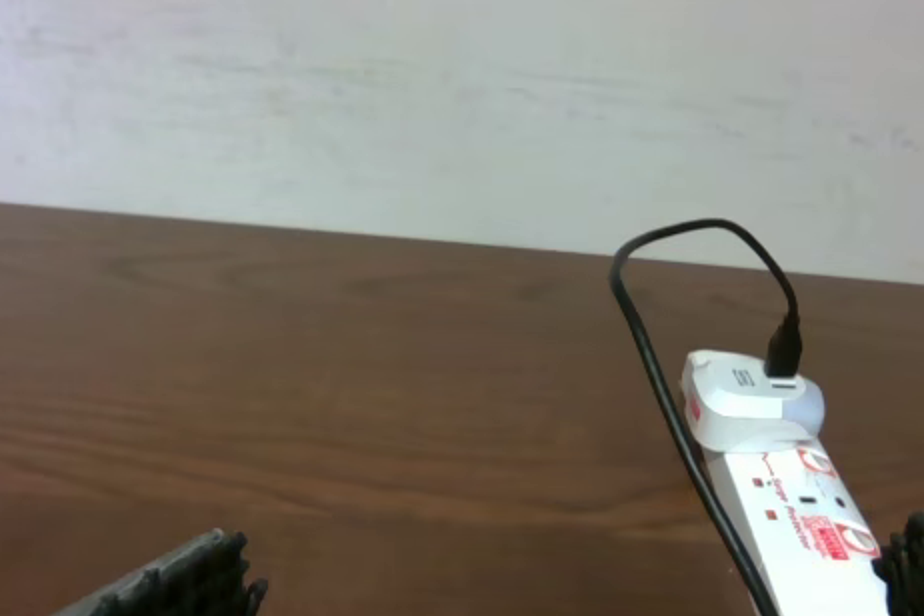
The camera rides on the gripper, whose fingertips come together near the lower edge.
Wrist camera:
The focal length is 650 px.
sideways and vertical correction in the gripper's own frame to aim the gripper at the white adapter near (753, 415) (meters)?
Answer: The gripper should go 0.105 m right and 0.103 m down.
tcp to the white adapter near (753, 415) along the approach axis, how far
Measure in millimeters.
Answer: About 226 mm.
